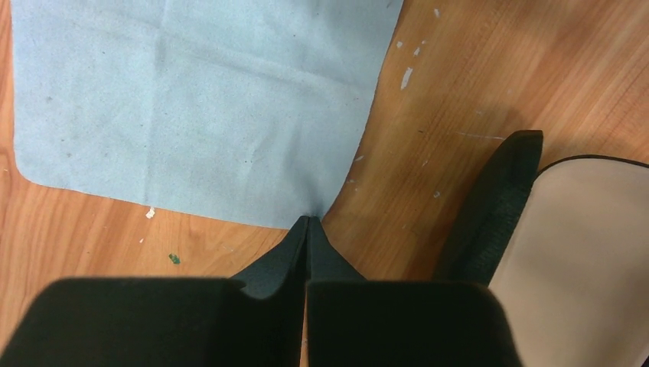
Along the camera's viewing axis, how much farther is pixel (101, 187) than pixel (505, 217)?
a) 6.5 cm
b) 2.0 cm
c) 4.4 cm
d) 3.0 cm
c)
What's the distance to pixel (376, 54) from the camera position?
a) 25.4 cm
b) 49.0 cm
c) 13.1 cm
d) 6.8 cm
c)
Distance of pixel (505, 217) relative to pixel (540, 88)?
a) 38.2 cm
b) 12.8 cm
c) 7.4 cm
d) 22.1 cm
c)
